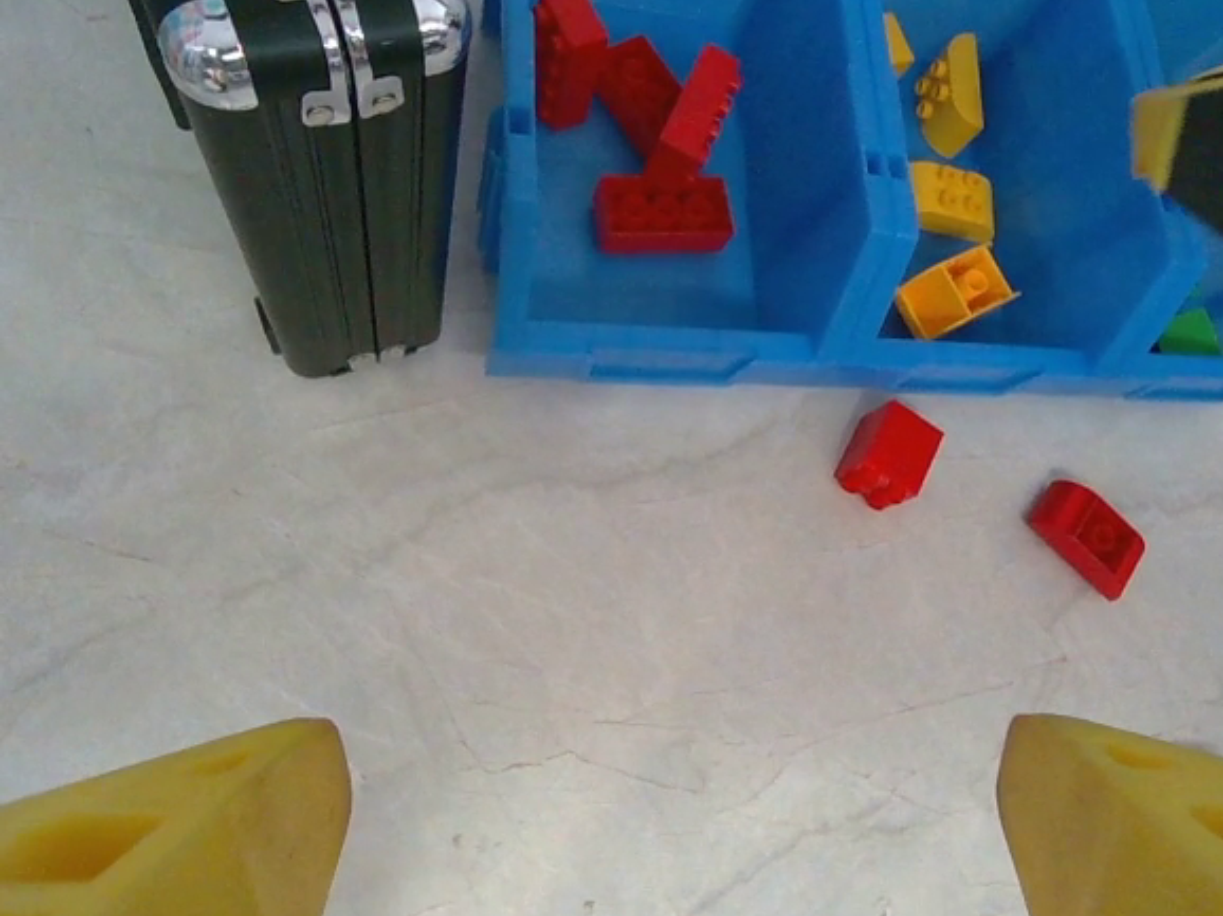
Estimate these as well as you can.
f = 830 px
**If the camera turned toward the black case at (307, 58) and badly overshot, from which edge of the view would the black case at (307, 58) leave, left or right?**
right

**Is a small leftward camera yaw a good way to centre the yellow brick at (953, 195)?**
no

